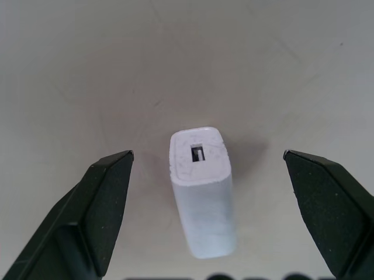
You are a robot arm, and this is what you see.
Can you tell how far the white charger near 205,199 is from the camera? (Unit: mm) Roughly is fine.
About 85mm.

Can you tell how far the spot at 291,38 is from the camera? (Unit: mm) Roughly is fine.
About 90mm.

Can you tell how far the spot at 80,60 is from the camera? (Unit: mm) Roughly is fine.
About 90mm.

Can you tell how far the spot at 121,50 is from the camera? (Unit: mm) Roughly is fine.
About 88mm.

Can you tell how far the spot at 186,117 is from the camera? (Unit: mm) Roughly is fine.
About 105mm.

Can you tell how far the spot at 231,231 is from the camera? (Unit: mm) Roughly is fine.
About 96mm.

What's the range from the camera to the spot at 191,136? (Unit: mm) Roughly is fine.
About 99mm.

